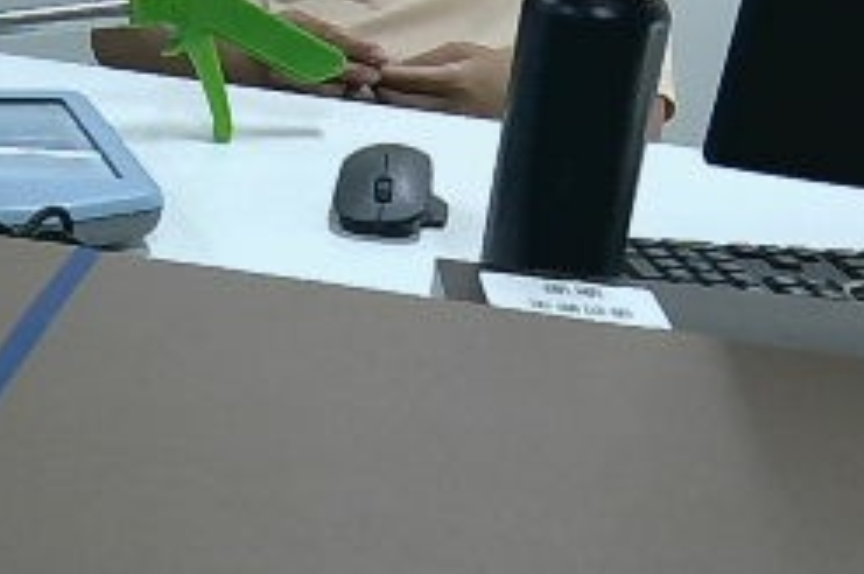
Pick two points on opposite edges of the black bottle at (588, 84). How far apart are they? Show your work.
True size ~ 6.9 cm
Endpoints: (511, 71), (656, 96)
Apparent size = sqrt((656 - 511)**2 + (96 - 71)**2) = 147 px
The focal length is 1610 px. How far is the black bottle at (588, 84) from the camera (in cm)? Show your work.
Depth = focal length * true size / apparent size = 1610 * 6.9 / 147 = 75.6 cm
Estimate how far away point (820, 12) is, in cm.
64.9
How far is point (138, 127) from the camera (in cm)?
111.5
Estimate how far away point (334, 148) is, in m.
1.12
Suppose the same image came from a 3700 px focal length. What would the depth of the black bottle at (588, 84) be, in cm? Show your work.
Depth = focal length * true size / apparent size = 3700 * 6.9 / 147 = 173.7 cm
